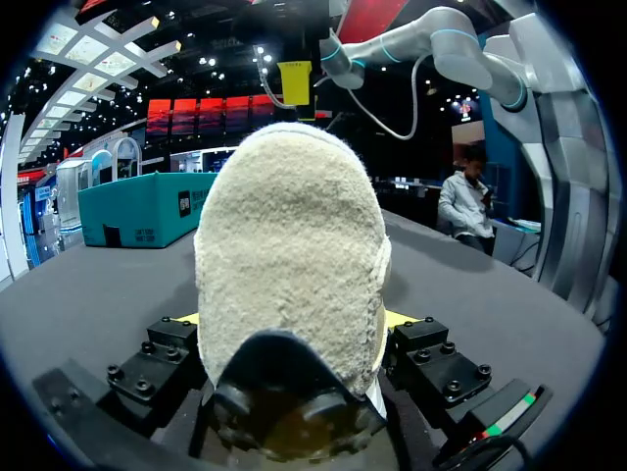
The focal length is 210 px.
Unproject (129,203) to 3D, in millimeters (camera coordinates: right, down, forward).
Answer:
(-339, -60, 287)

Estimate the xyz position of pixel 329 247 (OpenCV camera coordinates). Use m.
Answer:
(0.007, 0.004, 0.059)

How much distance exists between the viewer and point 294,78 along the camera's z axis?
0.417ft

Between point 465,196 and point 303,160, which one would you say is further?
point 465,196

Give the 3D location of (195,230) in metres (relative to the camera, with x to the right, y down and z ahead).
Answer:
(-0.273, -0.012, 0.459)

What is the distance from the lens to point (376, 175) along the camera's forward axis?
8.170 feet

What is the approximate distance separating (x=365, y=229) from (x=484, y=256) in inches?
14.94

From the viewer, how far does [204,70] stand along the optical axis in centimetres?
332.4

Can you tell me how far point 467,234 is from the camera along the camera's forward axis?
3.846ft

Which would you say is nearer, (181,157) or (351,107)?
(351,107)

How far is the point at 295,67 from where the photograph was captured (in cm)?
11.8

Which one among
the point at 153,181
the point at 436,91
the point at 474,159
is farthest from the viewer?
the point at 436,91

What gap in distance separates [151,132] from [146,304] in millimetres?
5917

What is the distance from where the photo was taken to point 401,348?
65 millimetres

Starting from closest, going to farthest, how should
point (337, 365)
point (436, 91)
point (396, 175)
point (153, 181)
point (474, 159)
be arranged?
point (337, 365)
point (153, 181)
point (474, 159)
point (396, 175)
point (436, 91)

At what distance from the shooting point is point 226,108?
13.113 ft

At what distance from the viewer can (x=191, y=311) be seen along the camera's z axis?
6.42 inches

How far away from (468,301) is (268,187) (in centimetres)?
23.0

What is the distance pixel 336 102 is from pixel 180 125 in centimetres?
408.3

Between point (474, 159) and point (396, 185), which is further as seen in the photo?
point (396, 185)

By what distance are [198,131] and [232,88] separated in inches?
52.76

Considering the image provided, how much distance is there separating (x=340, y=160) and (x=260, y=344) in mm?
60

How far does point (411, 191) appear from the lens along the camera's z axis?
2.369 metres
